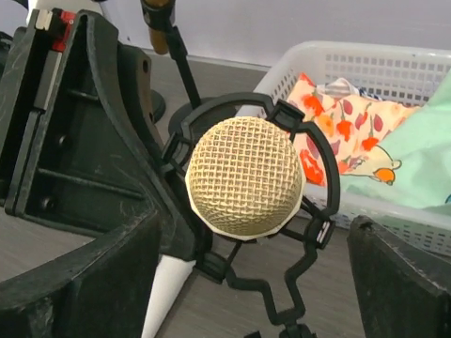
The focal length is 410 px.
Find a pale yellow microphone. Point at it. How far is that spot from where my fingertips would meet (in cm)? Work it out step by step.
Where the fingertips would meet: pixel (252, 223), depth ≈ 14.9 cm
Pale yellow microphone: pixel (244, 174), depth ≈ 15.3 cm
Ahead = object depth - fingertip depth = 15.3 - 14.9 = 0.4 cm
Right of the fingertips ≈ -0.3 cm
Down from the fingertips ≈ -1.8 cm
Total distance = √(ahead² + right² + down²) = √(0.4² + (-0.3)² + (-1.8)²) = 1.9 cm
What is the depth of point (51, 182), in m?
0.188
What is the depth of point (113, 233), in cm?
12.1
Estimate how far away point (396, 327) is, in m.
0.098
